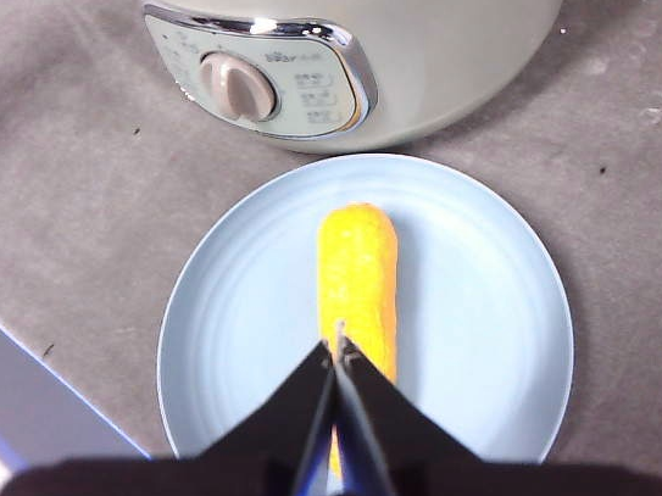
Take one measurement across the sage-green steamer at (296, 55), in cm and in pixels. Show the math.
Physical span ≈ 20.1 cm
Endpoints: (161, 55), (532, 55)
Span in the image = 532 - 161 = 371 px
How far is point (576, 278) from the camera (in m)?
0.276
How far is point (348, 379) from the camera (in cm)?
10.6
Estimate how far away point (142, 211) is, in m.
0.357
